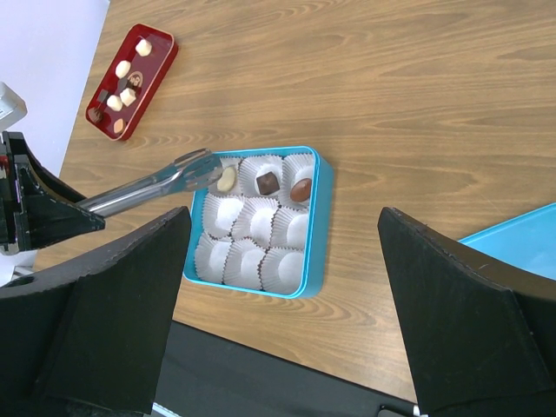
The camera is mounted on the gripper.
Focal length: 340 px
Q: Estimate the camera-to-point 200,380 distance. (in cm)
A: about 47.7 cm
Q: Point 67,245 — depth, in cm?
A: about 69.5 cm
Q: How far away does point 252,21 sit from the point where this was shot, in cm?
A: about 58.9 cm
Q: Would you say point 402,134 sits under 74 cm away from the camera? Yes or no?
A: yes
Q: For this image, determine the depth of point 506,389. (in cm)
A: about 6.9 cm
